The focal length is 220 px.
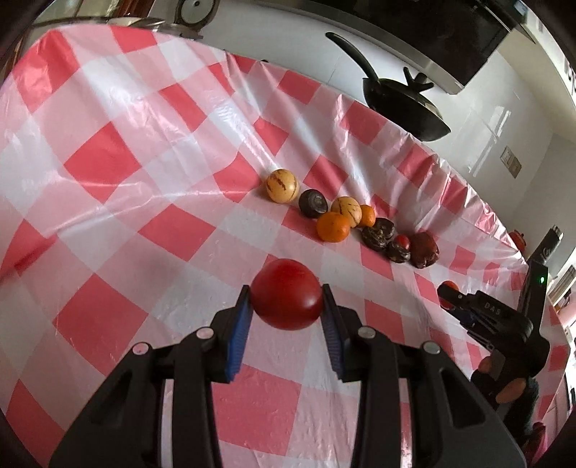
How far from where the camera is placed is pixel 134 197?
0.560 ft

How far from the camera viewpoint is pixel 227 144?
0.232 metres

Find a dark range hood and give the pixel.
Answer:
[464, 32]

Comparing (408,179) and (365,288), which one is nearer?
(365,288)

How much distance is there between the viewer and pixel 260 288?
0.105 meters

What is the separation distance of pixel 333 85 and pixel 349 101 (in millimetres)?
633

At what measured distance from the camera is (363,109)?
10.76 inches

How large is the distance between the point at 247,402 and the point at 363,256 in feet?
0.765

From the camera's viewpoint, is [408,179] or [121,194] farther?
[408,179]

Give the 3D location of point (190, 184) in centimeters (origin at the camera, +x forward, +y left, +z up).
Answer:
(21.4, 10.2, 5.6)

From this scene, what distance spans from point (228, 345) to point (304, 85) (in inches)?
13.22

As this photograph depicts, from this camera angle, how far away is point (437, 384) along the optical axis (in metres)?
0.045

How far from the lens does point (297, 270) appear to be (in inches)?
4.29

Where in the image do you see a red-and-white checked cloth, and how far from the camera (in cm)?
[119, 158], 13.7 cm

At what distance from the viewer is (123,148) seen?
13.5 centimetres

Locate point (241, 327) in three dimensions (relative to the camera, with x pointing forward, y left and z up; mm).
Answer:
(90, 20, -39)

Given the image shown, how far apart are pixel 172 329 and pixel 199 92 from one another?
23.9 centimetres

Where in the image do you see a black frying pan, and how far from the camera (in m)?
(403,104), 0.420 m

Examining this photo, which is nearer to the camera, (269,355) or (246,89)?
(269,355)

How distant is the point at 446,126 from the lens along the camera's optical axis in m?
0.424
